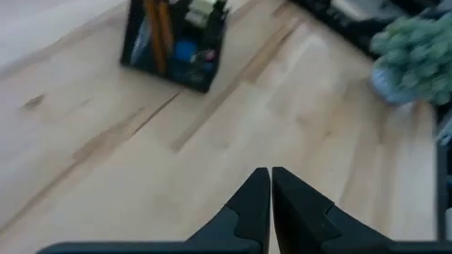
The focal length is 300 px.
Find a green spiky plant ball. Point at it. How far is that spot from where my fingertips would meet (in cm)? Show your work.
Where the fingertips would meet: pixel (271, 180), depth ≈ 11.0 cm
Green spiky plant ball: pixel (423, 48), depth ≈ 43.6 cm
Forward = object depth - fingertip depth = 43.6 - 11.0 = 32.6 cm
Right of the fingertips ≈ 25.6 cm
Down from the fingertips ≈ -13.8 cm
Total distance = sqrt(forward^2 + right^2 + down^2) = sqrt(32.6^2 + 25.6^2 + (-13.8)^2) = 43.7 cm
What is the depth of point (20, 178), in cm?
23.1
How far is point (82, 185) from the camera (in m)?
0.246
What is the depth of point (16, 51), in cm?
29.0
